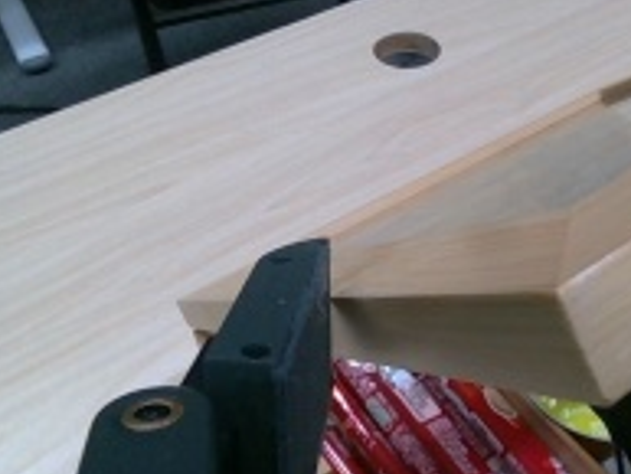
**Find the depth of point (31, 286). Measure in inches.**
15.6 inches.

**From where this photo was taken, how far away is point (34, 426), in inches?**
Close to 13.2 inches.

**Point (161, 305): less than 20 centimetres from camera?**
No

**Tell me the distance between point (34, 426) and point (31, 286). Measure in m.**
I get 0.089 metres.

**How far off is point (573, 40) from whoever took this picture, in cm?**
Roughly 52.3 centimetres.

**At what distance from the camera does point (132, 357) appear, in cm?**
The depth is 35.7 centimetres.

